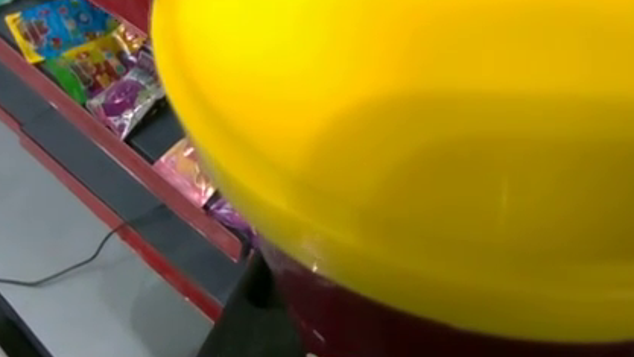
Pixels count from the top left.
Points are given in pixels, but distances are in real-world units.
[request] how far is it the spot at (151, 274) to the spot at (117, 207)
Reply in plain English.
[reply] I'd say 0.17 meters.
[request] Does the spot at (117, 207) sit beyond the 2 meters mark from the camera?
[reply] No
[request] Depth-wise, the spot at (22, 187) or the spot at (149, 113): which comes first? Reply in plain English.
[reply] The spot at (149, 113), by the look of it.
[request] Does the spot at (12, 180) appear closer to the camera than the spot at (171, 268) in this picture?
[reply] No
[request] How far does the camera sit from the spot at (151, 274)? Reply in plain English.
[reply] Around 1.22 meters.
